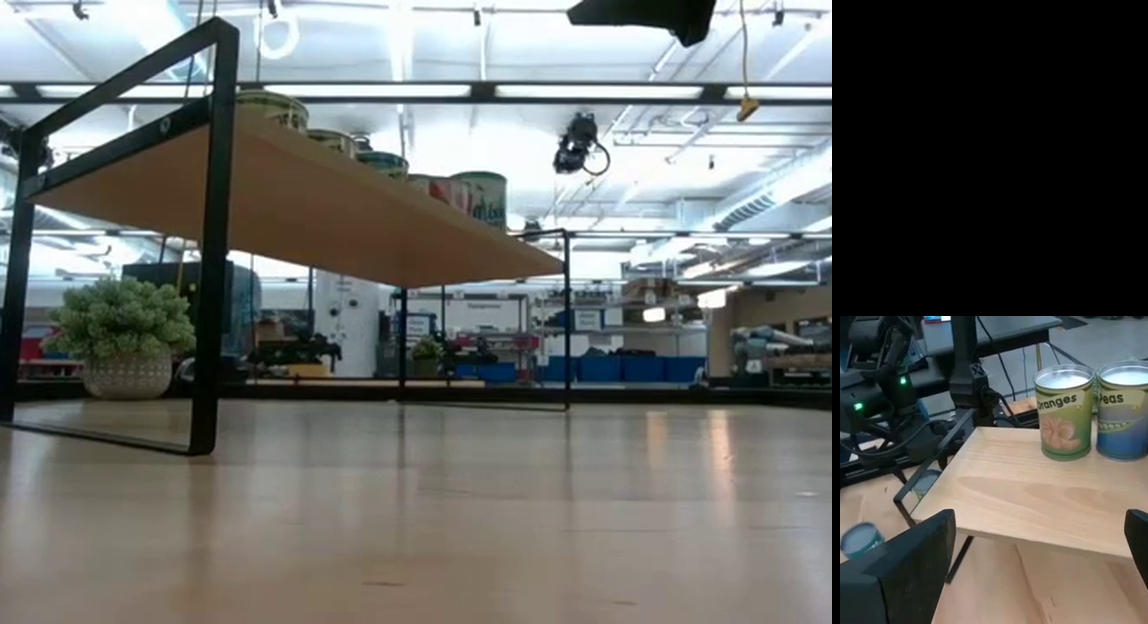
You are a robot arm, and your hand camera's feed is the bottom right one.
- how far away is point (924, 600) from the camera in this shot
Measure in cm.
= 8.1
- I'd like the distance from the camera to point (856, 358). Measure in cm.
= 41.7
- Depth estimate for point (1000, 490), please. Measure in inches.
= 13.0
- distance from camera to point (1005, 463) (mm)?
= 367
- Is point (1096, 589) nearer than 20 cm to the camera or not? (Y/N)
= N
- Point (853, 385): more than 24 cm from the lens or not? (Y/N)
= Y
